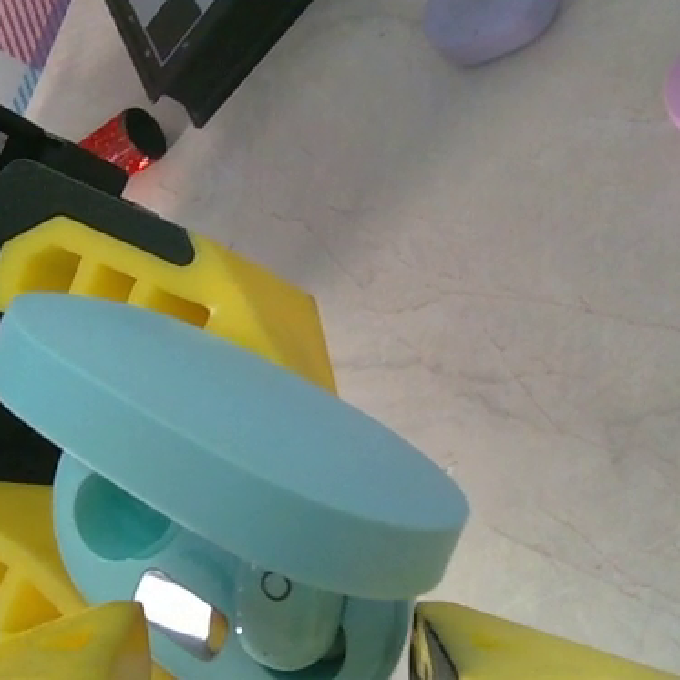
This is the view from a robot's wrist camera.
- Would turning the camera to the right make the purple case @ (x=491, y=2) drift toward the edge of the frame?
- no
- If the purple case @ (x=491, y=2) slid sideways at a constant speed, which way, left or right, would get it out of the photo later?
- left
